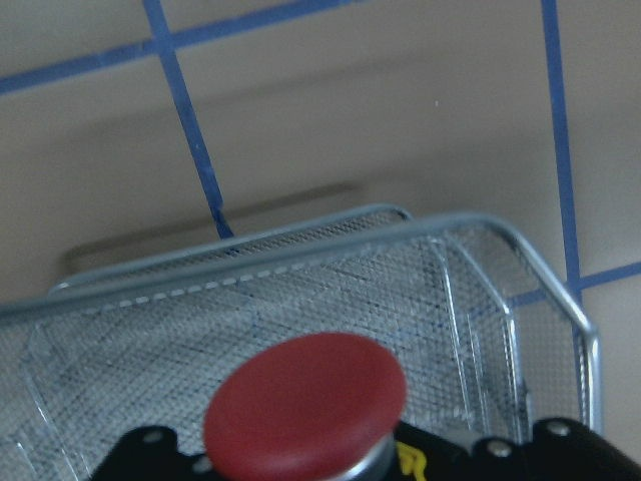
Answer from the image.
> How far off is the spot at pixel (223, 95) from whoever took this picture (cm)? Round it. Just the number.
29
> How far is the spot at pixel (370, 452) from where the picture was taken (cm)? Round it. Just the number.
10
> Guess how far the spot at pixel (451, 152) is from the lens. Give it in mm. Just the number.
314
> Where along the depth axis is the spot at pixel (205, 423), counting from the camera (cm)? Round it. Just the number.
11
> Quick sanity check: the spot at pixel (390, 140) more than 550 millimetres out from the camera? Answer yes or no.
No.
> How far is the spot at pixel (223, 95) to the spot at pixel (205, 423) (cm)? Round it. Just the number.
23
